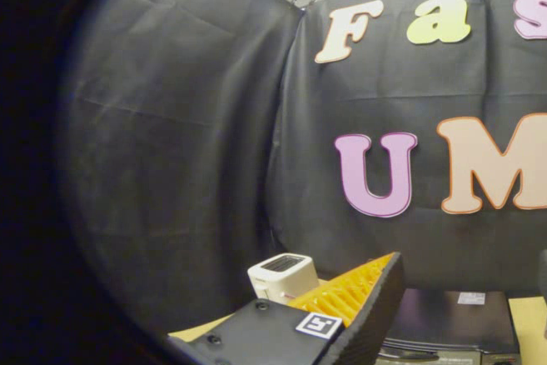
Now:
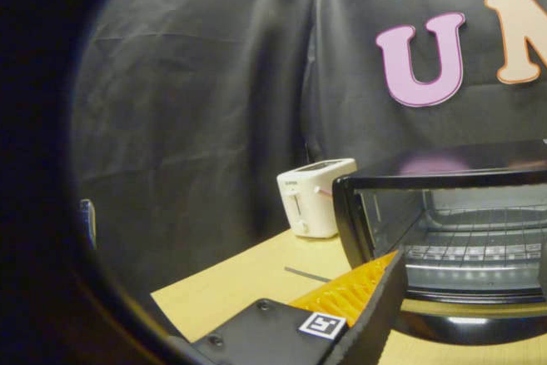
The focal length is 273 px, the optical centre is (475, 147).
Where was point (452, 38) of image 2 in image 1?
[403, 160]
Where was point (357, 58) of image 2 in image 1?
[318, 154]
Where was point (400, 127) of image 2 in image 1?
[354, 229]
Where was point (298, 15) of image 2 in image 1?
[266, 91]
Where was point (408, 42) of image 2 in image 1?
[364, 153]
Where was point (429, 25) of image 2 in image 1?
[383, 141]
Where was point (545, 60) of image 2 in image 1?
[488, 194]
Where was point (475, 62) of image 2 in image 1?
[424, 185]
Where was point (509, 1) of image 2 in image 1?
[461, 129]
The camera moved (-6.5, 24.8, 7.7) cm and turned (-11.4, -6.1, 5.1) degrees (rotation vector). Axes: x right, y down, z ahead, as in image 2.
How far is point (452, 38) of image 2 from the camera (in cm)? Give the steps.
In image 1: (403, 160)
Lens distortion: too large to triangulate
Depth by eye ≈ 72.1 cm
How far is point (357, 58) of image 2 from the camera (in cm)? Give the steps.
In image 1: (318, 154)
Lens distortion: too large to triangulate
Depth by eye ≈ 80.3 cm
